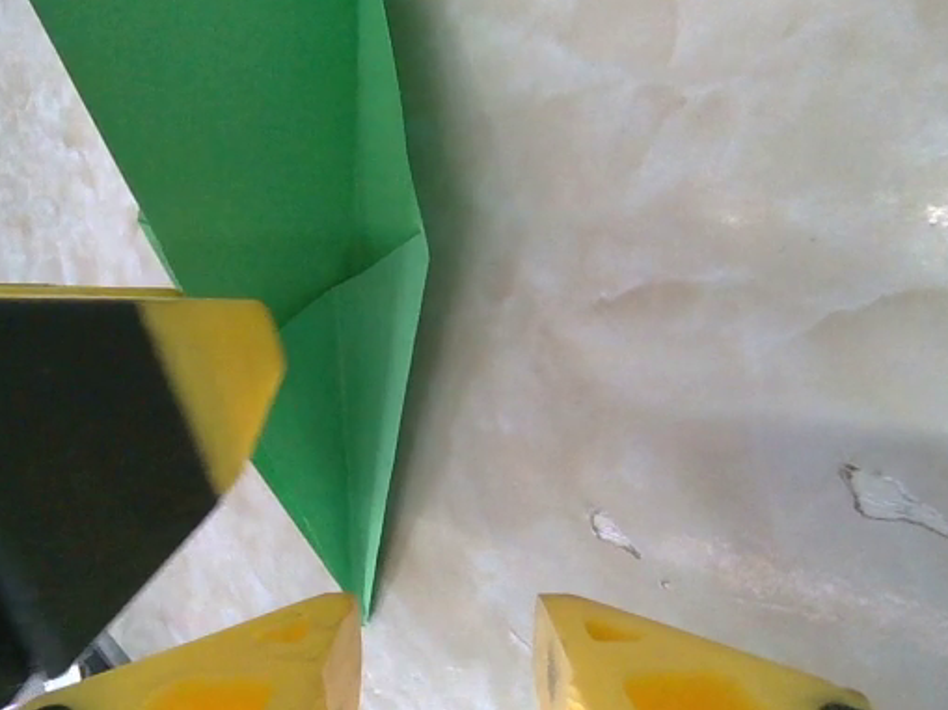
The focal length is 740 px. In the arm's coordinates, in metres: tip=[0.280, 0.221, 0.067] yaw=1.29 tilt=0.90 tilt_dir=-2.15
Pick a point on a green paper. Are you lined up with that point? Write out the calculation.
Green paper: at (216, 27)
Where the gripper would land if lowered straight down: (694, 506)
Gap right in the image ~ -0.094 m
Gap up in the image ~ 0.089 m
Image right, in the arm's axes = (cos(yaw), sin(yaw)) = (cos(1.29), sin(1.29)) = (0.277, 0.961)
Image up, in the arm's axes = (-sin(yaw), cos(yaw)) = (-0.961, 0.277)
Move = gap right * image right + gap up * image up = -0.094 * (0.277, 0.961) + 0.089 * (-0.961, 0.277) = (-0.112, -0.066) m
New position = tip + move = (0.280, 0.221) + (-0.112, -0.066) = (0.168, 0.155) m
Length of the move = sqrt((-0.112)**2 + (-0.066)**2) = 0.130 m
Lined up (within 0.02 m)? 0.130 >= 0.02, so no
